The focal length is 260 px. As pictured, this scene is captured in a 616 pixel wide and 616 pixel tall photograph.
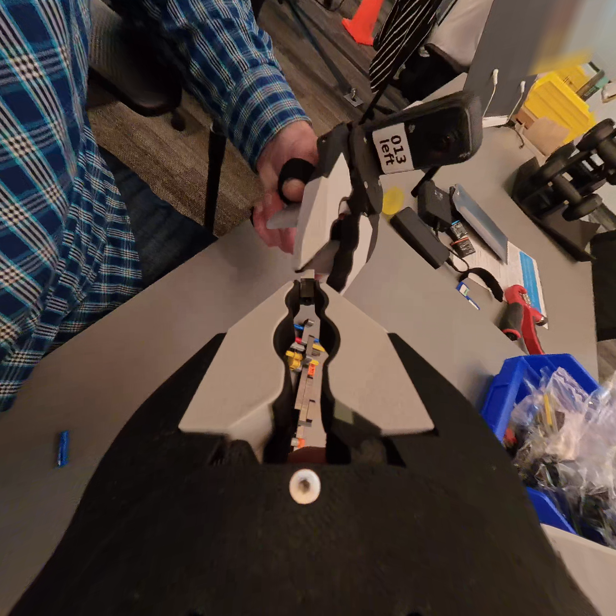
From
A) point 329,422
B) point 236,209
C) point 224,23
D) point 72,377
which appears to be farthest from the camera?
point 236,209

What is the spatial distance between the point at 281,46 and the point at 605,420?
8.862ft

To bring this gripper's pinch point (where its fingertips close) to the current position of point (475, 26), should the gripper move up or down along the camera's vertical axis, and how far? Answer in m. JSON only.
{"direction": "up", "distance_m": 1.326}

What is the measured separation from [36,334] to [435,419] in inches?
10.08

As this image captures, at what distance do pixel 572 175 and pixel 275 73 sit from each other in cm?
97.3

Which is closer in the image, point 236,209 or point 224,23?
point 224,23

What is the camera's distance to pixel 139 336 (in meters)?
0.25

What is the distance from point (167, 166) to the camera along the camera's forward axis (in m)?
1.15

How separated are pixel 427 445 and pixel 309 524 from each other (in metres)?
0.03

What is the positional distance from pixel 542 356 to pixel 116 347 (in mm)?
527

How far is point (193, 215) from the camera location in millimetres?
1098

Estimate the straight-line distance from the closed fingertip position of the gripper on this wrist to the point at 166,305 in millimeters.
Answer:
188

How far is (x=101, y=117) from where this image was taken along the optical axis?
1.10 meters

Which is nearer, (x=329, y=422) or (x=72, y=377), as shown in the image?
(x=329, y=422)

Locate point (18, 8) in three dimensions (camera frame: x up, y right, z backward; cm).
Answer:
(12.8, -12.4, -11.1)

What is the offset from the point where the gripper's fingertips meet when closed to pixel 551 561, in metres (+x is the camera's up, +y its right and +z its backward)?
(-0.058, 0.041, 0.109)

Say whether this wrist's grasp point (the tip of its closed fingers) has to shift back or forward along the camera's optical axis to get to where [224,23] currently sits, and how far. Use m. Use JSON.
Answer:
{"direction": "forward", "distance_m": 0.089}

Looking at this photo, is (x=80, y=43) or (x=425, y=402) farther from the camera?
(x=80, y=43)

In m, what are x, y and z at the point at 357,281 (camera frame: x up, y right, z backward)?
(0.040, 0.075, -0.389)

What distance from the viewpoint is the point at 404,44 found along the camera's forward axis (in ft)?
4.43

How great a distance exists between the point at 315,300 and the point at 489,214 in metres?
0.78

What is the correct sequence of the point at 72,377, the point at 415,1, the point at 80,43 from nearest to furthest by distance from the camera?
the point at 80,43 < the point at 72,377 < the point at 415,1

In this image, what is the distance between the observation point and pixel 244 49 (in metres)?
0.25

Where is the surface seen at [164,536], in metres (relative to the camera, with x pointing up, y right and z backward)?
(-0.038, -0.024, -0.043)

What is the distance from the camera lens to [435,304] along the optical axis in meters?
0.44

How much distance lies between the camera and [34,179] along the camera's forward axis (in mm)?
139

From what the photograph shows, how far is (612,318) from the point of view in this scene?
72.0 cm
